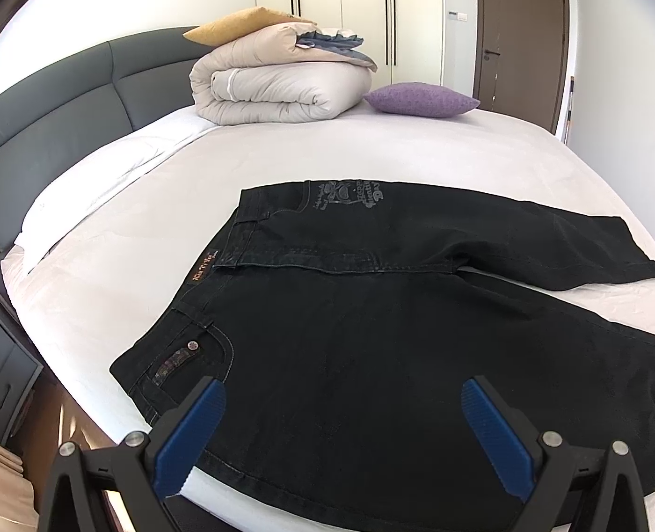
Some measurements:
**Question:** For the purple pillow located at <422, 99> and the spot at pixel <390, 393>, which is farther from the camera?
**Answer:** the purple pillow located at <422, 99>

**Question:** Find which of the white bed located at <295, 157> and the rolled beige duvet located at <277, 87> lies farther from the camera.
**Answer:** the rolled beige duvet

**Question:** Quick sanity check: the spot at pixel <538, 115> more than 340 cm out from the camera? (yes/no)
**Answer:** no

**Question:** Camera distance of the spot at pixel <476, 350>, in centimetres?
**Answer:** 22.0 cm

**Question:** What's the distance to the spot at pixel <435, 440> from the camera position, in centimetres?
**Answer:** 16.5 cm

